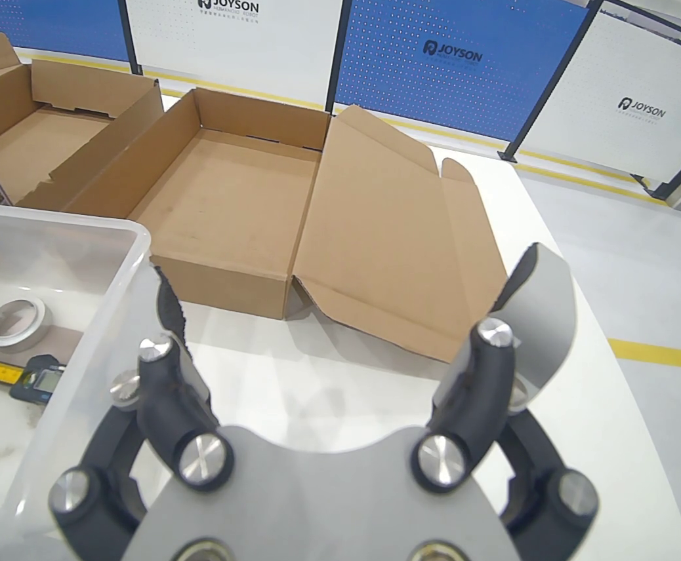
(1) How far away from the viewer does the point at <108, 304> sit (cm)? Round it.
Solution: Approx. 19cm
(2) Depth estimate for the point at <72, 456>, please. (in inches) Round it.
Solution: Approx. 6in
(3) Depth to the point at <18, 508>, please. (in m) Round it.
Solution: Approx. 0.12m
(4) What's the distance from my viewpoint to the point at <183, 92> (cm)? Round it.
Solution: Approx. 203cm
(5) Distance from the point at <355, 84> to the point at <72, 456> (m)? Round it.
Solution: Approx. 2.47m
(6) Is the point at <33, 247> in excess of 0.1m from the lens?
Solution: Yes
